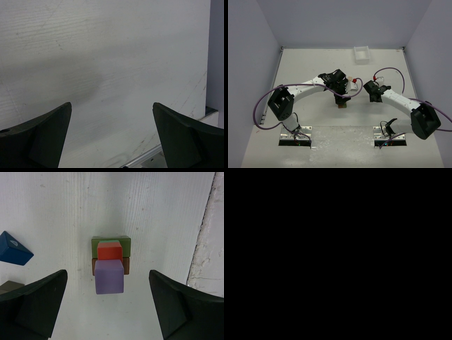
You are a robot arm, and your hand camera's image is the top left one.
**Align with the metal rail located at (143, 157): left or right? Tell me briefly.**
For alignment with the metal rail located at (143, 157), the direction of travel is right.

